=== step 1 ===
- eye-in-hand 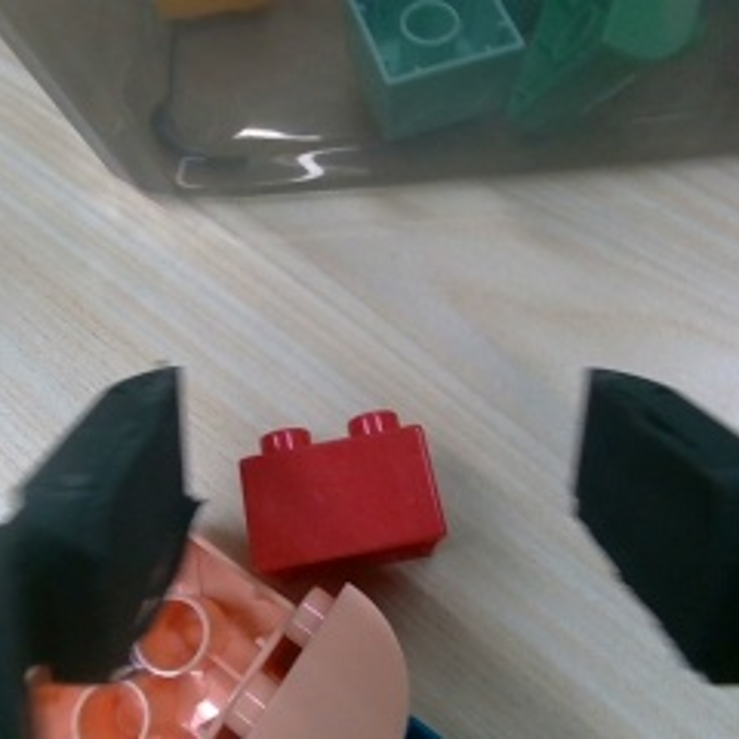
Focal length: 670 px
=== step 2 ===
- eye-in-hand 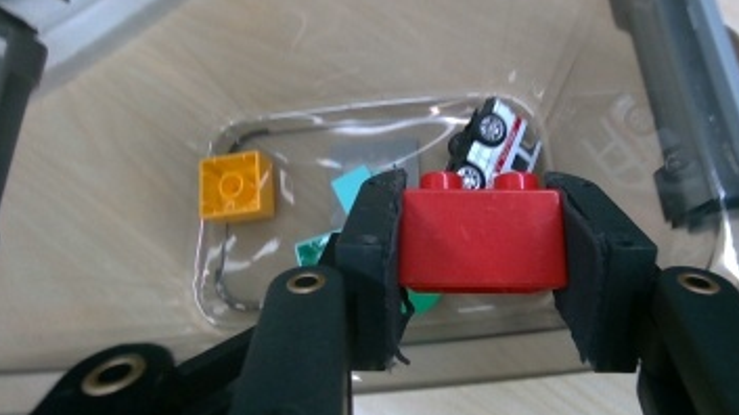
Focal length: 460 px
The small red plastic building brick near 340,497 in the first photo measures 2.0cm across.
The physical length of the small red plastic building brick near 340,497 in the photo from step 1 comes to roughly 3.1cm.
